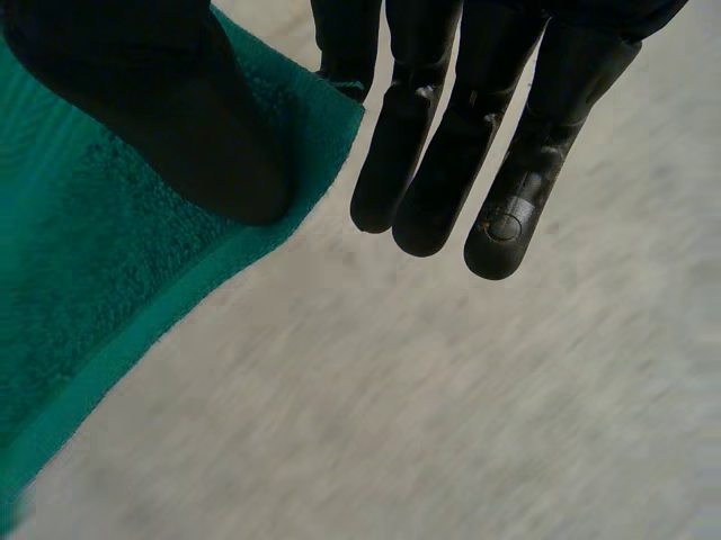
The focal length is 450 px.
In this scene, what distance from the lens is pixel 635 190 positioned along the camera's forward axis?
2.186 feet

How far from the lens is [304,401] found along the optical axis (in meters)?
0.578

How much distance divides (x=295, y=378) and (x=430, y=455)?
0.681ft

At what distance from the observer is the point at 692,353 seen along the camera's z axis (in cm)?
64.7

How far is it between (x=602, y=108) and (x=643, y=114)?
71 mm

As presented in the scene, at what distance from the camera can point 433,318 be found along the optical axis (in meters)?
0.612

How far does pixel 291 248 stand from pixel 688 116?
649mm

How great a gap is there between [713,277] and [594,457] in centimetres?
32.9

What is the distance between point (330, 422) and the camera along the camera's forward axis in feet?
1.898

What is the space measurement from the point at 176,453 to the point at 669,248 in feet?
2.464

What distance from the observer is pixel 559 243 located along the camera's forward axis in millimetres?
645

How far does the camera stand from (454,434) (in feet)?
1.957

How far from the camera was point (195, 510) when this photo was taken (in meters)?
0.544

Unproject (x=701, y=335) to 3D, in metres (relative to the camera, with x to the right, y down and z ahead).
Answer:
(0.512, 0.103, 0.652)

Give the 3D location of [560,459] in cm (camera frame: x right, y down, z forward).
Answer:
(28.2, 26.8, 60.9)

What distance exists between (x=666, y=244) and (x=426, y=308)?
0.384 metres

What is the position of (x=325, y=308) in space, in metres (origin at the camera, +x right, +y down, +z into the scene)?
(-0.042, 0.057, 0.596)

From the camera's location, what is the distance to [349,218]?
0.618 metres
